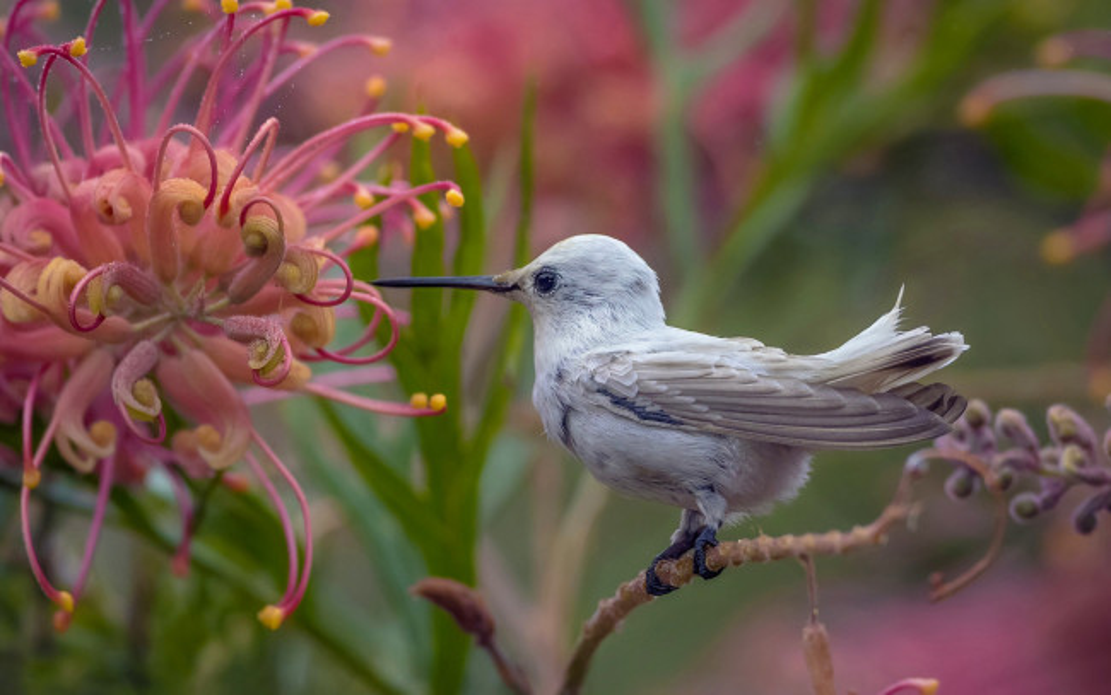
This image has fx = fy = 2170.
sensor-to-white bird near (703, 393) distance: 34 cm
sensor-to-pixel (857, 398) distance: 33 cm
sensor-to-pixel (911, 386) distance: 34 cm
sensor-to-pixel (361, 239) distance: 41 cm
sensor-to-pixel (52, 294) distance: 36 cm
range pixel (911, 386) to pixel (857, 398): 1 cm
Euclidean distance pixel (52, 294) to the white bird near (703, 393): 11 cm
